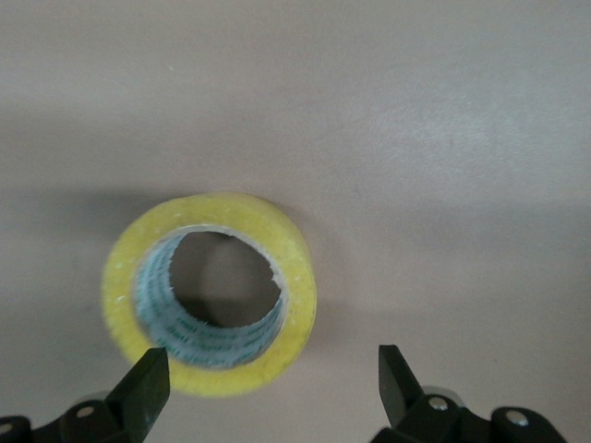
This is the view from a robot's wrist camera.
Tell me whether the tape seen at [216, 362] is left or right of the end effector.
In this image, the tape seen at [216, 362] sits on the gripper's left.

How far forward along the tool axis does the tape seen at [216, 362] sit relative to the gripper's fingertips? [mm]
Depth-wise, along the approach, the tape seen at [216, 362] lies in front of the fingers by 26 mm.

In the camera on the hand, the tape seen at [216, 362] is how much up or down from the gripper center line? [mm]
The gripper-frame vertical offset from the gripper line to the tape seen at [216, 362] comes out to 18 mm down.

